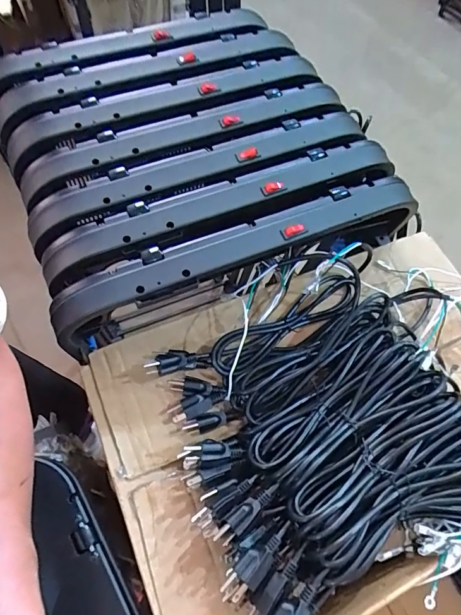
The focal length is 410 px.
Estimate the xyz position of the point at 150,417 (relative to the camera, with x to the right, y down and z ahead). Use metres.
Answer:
(-0.099, 0.137, 0.511)

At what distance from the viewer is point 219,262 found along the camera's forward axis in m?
0.443

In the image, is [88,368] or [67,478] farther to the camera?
[88,368]

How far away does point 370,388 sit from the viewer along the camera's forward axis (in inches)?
18.92

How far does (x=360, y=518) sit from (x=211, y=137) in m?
0.471

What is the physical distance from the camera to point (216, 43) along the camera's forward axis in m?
0.630

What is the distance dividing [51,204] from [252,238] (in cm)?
24.9

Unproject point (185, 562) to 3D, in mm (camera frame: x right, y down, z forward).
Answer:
(-47, 272, 437)

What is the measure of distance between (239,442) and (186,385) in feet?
0.307

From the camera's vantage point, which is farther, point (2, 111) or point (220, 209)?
point (2, 111)

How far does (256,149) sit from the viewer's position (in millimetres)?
518

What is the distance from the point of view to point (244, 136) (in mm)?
530

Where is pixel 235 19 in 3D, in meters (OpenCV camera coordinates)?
(0.008, -0.465, 0.665)

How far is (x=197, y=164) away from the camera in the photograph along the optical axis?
1.689 ft

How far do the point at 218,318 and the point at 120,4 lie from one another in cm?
205.8

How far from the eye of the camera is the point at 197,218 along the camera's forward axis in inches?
18.58

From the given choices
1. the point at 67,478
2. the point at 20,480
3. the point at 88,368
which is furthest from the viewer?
the point at 88,368

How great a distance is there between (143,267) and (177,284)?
0.041 meters

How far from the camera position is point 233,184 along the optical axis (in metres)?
0.495

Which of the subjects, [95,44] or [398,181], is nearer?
[398,181]

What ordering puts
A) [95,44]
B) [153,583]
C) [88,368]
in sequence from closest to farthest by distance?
[153,583]
[88,368]
[95,44]

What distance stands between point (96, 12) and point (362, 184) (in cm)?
204.1

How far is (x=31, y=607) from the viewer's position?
13.28 inches
